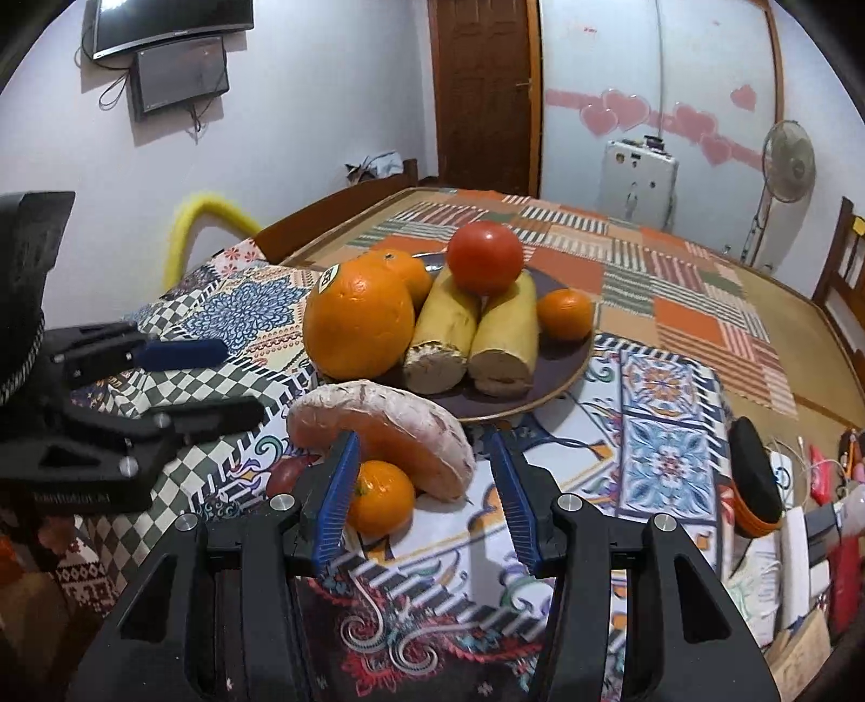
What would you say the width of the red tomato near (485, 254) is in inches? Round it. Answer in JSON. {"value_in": 2}
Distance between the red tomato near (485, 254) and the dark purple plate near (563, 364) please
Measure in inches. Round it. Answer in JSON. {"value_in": 3}
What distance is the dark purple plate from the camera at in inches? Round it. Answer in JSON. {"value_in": 7}
